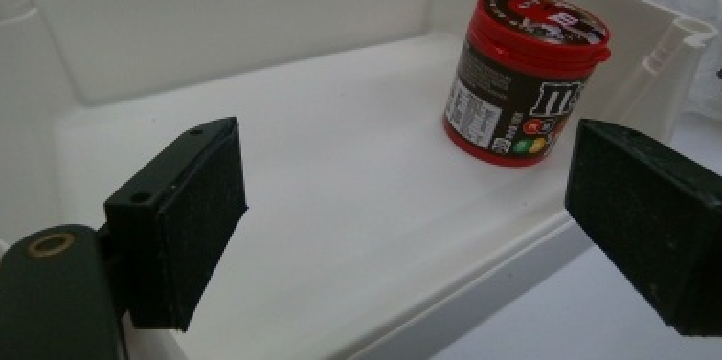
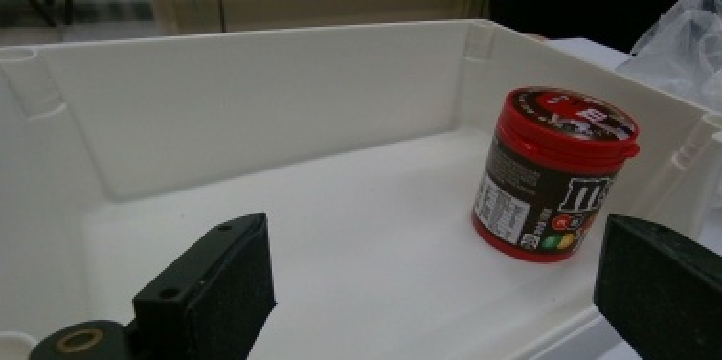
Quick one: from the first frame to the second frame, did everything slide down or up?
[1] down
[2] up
[1]

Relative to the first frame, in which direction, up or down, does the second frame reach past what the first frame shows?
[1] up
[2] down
[1]

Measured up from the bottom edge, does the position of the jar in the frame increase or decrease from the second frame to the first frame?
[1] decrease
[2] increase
[2]

